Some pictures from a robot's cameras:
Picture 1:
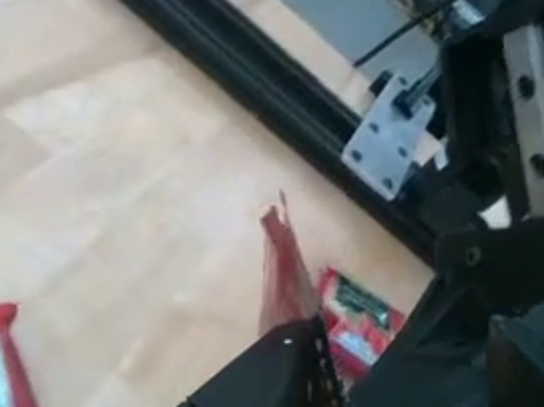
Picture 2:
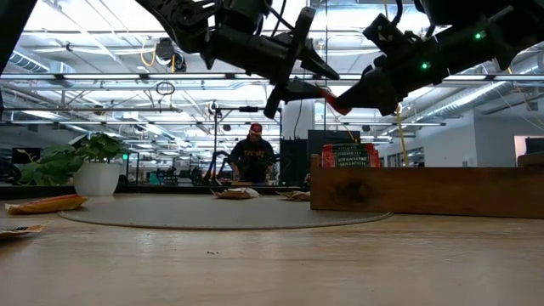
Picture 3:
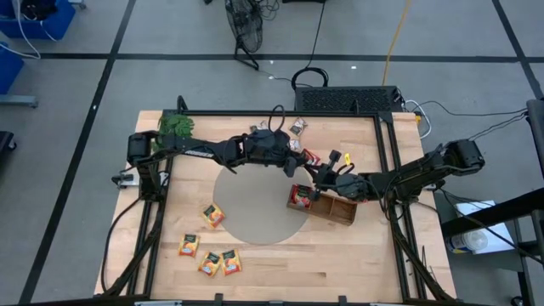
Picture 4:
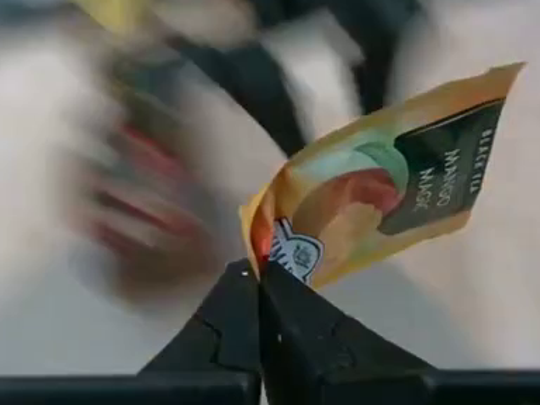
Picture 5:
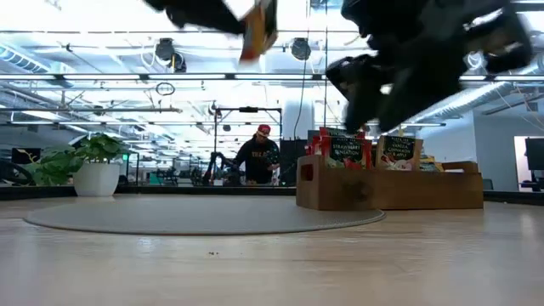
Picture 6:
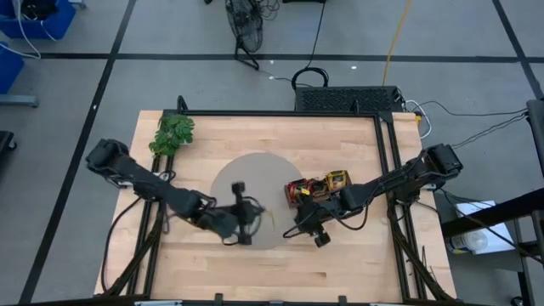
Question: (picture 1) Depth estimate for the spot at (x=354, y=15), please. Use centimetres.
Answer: around 272.0 cm

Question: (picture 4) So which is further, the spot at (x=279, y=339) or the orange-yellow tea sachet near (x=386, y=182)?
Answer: the orange-yellow tea sachet near (x=386, y=182)

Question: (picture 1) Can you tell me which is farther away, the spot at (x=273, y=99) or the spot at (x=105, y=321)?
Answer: the spot at (x=273, y=99)

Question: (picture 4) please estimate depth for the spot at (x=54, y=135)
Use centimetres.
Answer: around 37.8 cm

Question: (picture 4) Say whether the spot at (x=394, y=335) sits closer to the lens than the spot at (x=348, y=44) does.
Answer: no

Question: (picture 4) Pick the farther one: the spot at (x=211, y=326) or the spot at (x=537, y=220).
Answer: the spot at (x=537, y=220)

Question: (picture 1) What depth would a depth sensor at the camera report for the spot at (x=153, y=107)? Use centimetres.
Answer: around 41.7 cm

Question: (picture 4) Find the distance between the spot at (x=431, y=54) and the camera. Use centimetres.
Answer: around 38.0 cm

